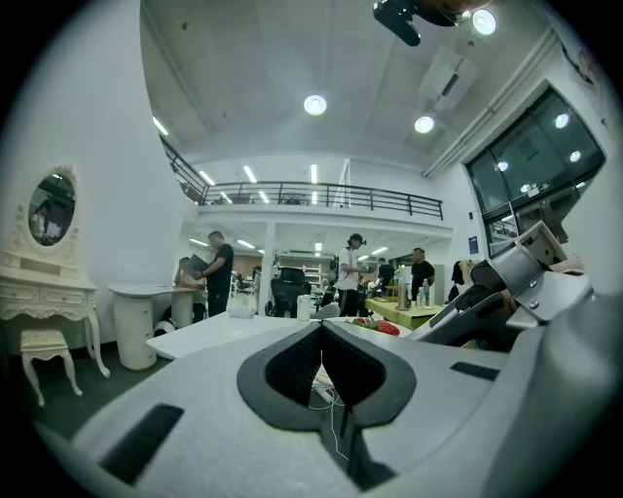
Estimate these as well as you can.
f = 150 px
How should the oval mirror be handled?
Gently, since the glass could break.

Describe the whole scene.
A wide fisheye view shows a bright indoor space with high ceilings, an upper-level railing and several people standing in the background. A white vanity with an oval mirror and a stool is on the left, and a table with a yellow-green covering is further back on the right. Grey and black gripper parts fill the foreground.

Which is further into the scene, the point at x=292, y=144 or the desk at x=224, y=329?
point at x=292, y=144

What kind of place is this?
It is a large indoor workspace with white walls and an upper level behind a railing.

